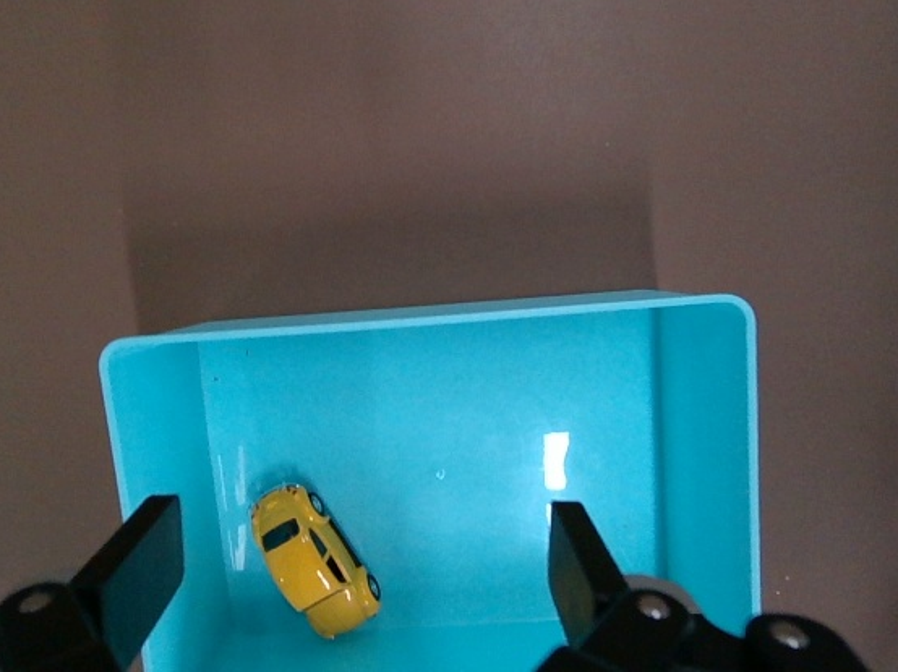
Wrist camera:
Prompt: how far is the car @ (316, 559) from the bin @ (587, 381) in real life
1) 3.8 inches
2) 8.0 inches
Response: 2) 8.0 inches

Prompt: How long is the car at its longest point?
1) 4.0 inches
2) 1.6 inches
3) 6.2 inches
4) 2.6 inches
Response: 1) 4.0 inches

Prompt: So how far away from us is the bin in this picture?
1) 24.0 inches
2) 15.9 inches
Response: 2) 15.9 inches

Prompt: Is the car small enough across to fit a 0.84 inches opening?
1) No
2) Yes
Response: 1) No

